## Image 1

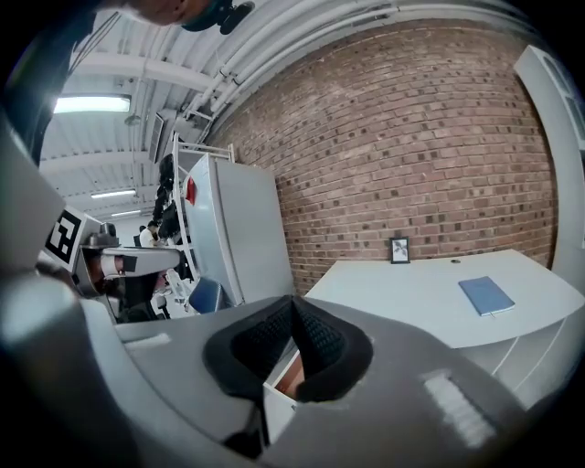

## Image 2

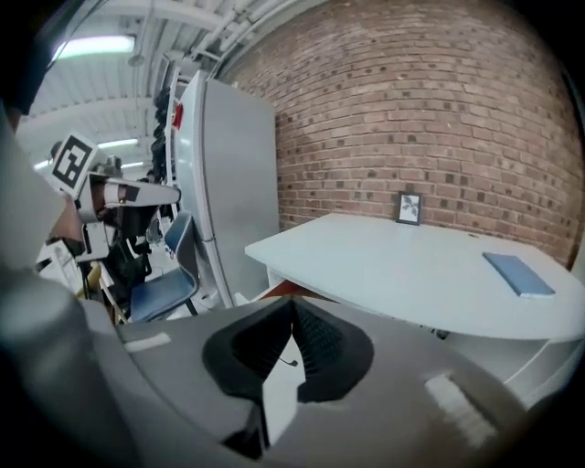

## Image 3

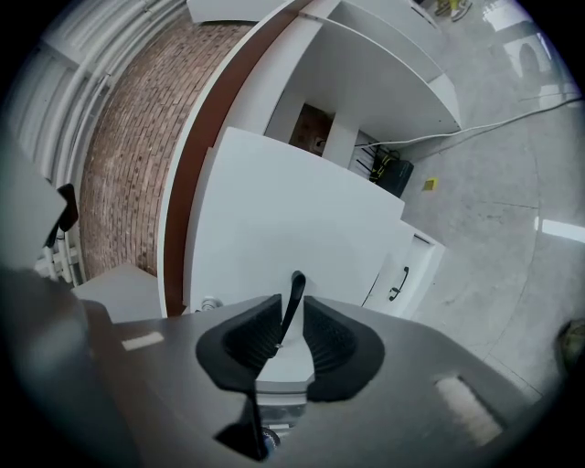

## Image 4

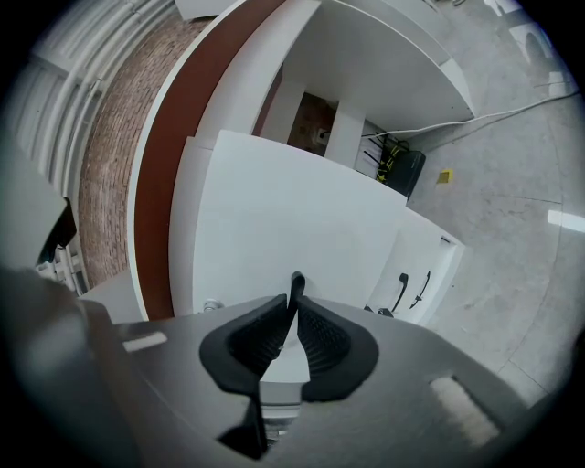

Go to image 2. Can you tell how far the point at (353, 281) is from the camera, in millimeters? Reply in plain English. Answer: The point at (353, 281) is at a depth of 222 mm.
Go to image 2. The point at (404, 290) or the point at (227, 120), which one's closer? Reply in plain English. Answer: Looking at the point at (227, 120) and the point at (404, 290), what sits nearer the lens is the point at (404, 290).
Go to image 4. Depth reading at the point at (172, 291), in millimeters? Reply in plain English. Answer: From the lens, the point at (172, 291) is about 158 mm away.
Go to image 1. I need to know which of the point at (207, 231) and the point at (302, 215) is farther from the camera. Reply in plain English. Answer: Between the point at (207, 231) and the point at (302, 215), the object deeper in the scene is the point at (302, 215).
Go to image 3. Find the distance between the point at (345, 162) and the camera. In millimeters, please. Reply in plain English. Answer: The distance from the camera to the point at (345, 162) is 625 mm.
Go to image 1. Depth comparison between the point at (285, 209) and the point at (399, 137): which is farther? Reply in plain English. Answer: From the camera's viewpoint, the farther of the point at (285, 209) and the point at (399, 137) is the point at (285, 209).
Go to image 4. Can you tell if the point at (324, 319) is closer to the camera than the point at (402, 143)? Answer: Yes.
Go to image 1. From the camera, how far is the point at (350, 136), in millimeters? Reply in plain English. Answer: In camera coordinates, the point at (350, 136) has a depth of 733 mm.
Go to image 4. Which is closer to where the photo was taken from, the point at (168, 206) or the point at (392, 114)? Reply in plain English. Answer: Between the point at (392, 114) and the point at (168, 206), the nearer to the camera turns out to be the point at (168, 206).
